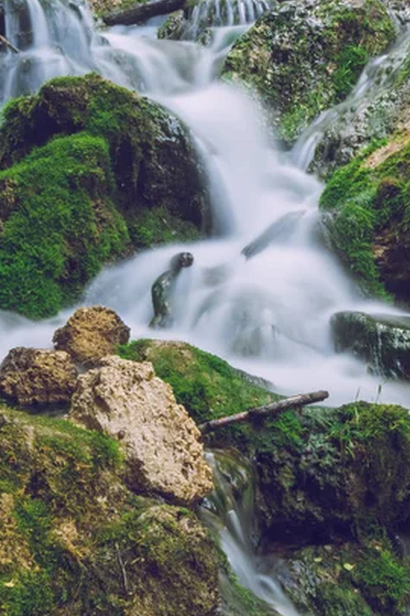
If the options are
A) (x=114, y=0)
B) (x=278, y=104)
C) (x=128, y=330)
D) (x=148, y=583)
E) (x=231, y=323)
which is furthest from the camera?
(x=114, y=0)

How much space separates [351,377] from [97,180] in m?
2.97

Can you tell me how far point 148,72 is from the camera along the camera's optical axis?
9686 mm

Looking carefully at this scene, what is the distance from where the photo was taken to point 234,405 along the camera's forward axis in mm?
4292

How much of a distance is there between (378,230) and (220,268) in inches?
59.8

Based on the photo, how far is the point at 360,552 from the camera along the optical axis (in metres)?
3.97

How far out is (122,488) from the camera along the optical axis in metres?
3.08

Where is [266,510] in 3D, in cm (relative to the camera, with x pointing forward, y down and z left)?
(397, 108, -33)

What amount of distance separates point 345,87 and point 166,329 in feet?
16.0

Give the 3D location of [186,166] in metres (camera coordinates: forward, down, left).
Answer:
(7.43, -1.42, 0.19)

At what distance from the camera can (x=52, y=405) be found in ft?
13.4

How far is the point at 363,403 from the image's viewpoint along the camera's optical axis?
4.35m

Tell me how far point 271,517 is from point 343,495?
42 cm

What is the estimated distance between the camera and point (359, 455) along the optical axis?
13.5ft

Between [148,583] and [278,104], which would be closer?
[148,583]

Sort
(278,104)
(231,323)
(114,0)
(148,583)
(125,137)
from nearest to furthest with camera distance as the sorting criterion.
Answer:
(148,583) → (231,323) → (125,137) → (278,104) → (114,0)

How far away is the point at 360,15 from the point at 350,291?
471cm

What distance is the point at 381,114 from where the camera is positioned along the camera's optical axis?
813 cm

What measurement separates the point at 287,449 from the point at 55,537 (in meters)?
1.69

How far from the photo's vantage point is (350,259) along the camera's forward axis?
22.4 feet

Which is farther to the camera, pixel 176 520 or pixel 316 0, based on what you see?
pixel 316 0

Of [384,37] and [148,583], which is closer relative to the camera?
[148,583]

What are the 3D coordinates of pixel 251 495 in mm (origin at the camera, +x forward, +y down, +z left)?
(3915, 983, -243)
